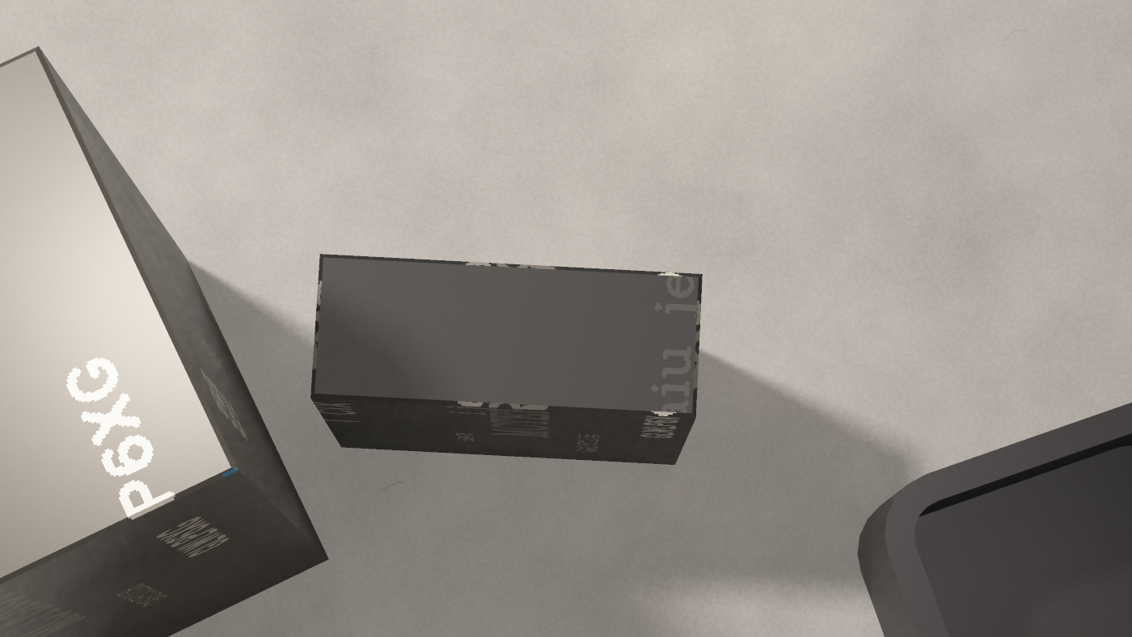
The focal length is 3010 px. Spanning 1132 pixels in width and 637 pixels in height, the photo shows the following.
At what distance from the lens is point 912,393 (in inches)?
26.71

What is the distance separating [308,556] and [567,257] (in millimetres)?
93

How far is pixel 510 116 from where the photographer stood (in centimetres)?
68.7

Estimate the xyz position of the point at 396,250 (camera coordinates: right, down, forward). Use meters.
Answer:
(-0.038, -0.015, 0.682)

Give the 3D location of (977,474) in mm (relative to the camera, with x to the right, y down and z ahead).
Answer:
(85, 32, 622)

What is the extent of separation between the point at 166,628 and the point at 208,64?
131 mm

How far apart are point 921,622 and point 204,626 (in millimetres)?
162

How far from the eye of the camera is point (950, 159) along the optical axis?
2.252ft

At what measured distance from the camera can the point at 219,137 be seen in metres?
0.686

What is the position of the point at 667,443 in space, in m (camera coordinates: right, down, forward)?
(0.021, 0.026, 0.632)

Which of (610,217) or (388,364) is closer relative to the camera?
(388,364)

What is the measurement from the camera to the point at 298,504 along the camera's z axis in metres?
0.649

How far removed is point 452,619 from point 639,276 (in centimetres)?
11.8

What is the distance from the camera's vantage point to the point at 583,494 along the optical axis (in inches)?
26.55

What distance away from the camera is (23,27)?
2.261ft

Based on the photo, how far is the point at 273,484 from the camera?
57.2 centimetres

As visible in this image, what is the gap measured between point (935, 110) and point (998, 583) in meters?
0.109

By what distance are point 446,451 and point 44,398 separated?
0.685ft

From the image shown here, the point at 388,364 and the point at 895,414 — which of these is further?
the point at 895,414

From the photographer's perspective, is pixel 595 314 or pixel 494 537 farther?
pixel 494 537

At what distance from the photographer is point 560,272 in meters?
0.587
